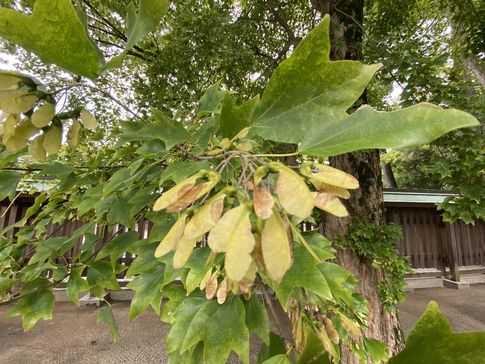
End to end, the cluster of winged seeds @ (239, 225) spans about 58 millimeters.
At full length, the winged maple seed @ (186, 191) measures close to 21 millimeters.
